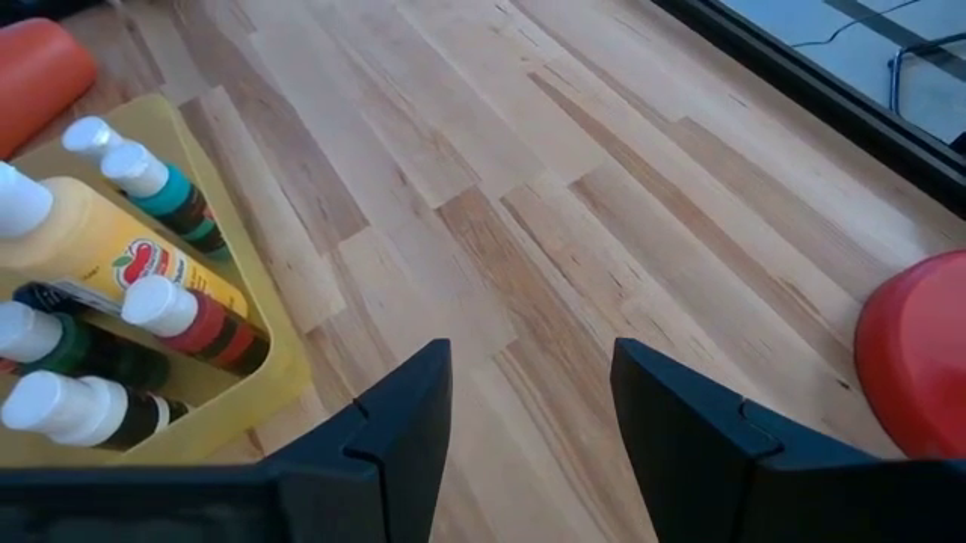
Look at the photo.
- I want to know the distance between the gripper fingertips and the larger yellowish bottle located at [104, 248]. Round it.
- That's about 23 cm.
